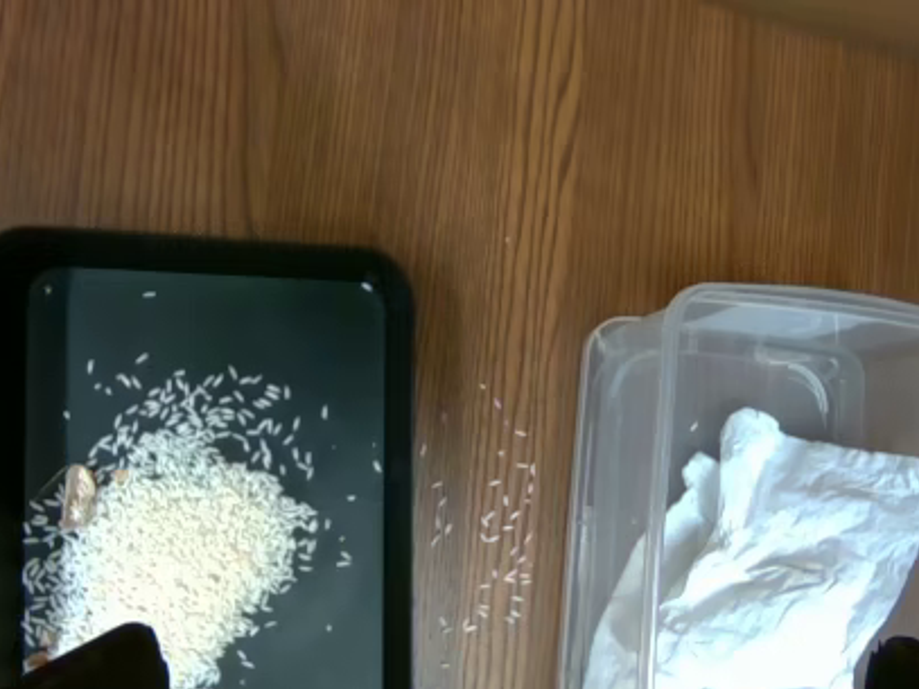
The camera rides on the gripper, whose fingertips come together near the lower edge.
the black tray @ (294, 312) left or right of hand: left
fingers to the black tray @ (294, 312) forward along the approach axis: 11 in
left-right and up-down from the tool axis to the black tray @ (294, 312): left 5 in, then down 2 in
